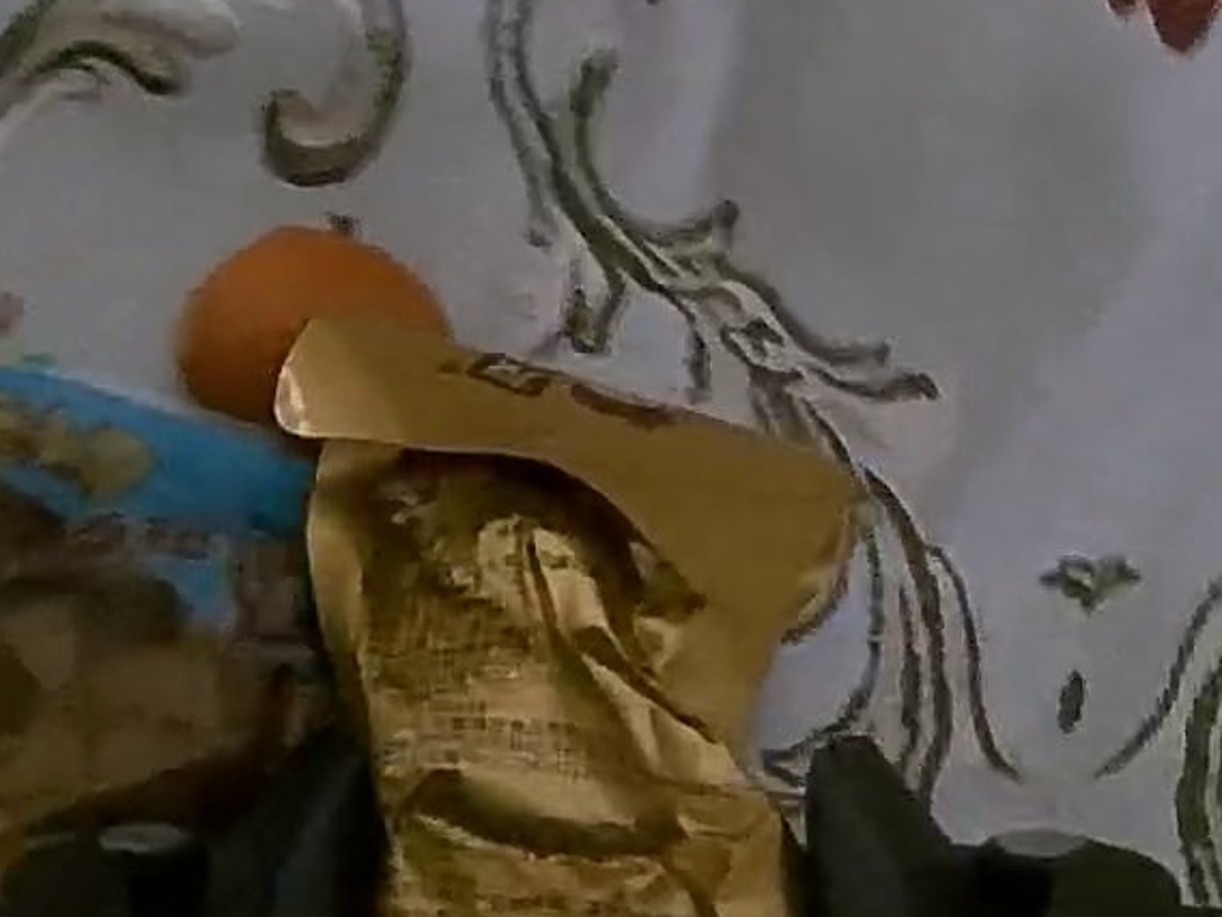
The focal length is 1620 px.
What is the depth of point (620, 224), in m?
0.237
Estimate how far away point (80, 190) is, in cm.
23.2
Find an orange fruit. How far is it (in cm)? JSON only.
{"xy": [233, 369], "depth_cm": 21.0}
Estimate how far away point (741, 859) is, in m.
0.134
